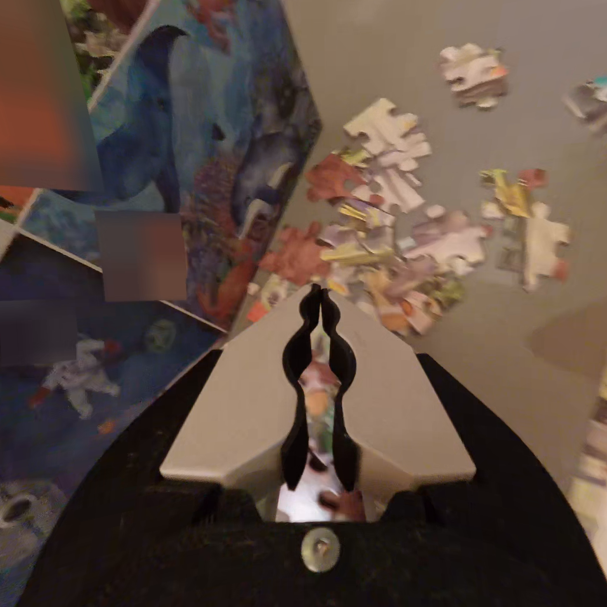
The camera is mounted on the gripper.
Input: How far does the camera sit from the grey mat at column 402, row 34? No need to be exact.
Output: 239mm
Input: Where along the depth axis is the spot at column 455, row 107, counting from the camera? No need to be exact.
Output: 212mm
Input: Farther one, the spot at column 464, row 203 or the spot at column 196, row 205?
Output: the spot at column 464, row 203
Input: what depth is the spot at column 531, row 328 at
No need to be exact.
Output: 162mm
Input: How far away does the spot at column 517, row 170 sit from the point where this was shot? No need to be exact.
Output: 190mm
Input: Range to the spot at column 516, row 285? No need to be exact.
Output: 170mm
